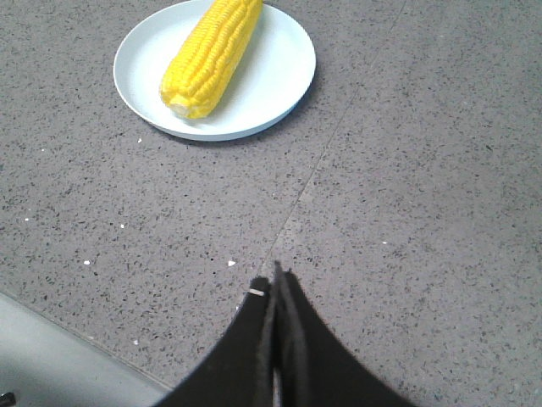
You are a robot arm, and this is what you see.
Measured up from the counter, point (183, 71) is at 4.7 cm.
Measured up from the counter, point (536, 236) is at 0.0 cm.
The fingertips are 16.5 cm off the counter.
